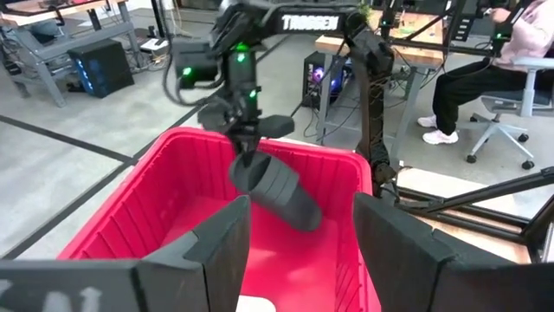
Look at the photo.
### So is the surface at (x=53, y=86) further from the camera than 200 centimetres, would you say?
Yes.

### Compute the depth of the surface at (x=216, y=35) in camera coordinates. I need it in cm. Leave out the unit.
42.8

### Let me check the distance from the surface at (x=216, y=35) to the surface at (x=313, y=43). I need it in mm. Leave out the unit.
4121

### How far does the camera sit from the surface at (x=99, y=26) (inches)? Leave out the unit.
128.3

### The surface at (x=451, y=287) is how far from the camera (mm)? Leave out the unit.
55

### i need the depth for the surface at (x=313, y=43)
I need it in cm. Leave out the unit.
420.1

